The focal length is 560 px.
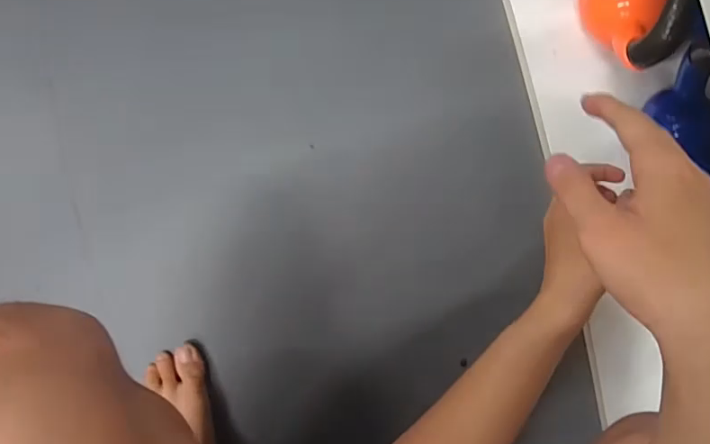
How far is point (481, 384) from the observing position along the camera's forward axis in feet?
1.108

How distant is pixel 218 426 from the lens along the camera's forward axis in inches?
21.73

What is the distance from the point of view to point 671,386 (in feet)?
0.620

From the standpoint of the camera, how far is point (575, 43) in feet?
1.714

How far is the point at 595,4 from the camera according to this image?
47.4 centimetres

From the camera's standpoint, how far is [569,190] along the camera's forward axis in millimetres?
243

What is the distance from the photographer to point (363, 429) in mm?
530

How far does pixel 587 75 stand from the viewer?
0.522 metres
